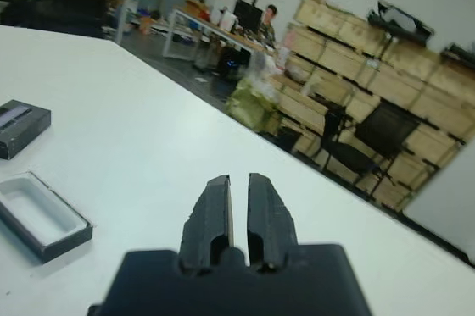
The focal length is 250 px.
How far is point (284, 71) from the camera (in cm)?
290.9
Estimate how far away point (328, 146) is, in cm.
218.2
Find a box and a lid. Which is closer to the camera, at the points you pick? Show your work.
Box: at (36, 214), depth: about 25.7 cm
Lid: at (7, 128), depth: about 31.0 cm
Comparison: 25.7 < 31.0
Answer: box
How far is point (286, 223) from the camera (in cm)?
8.2
